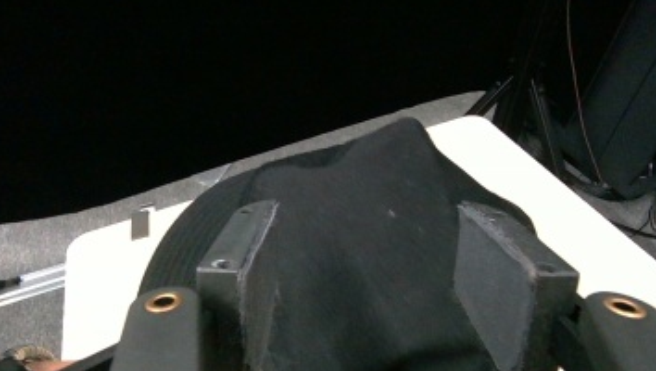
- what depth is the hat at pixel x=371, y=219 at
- 6.3 inches
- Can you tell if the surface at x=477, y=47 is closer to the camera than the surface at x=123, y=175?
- no
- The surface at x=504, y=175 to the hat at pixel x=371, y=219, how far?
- 17.0 inches
